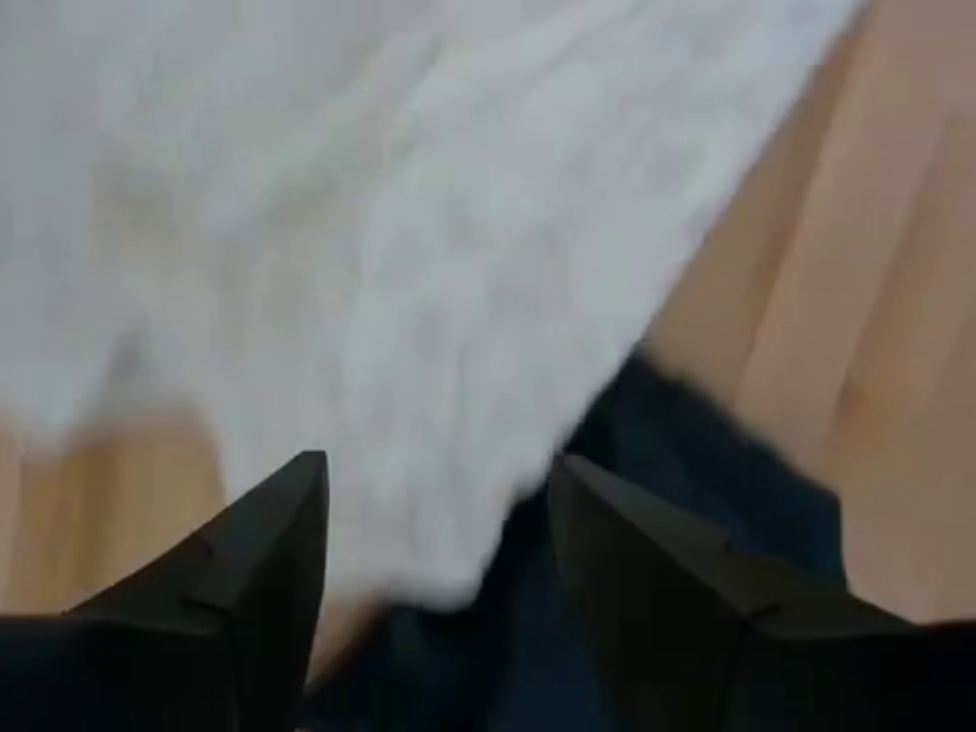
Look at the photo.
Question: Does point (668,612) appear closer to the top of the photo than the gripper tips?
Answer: Nope.

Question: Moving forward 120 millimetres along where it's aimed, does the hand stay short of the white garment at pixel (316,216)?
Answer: Nope.

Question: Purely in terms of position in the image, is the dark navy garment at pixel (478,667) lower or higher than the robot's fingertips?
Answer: Lower.

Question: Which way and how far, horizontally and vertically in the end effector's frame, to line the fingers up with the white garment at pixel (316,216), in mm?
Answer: left 33 and up 33

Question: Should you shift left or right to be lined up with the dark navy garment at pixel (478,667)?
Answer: right

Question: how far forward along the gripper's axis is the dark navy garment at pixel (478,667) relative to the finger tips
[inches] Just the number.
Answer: 3.5

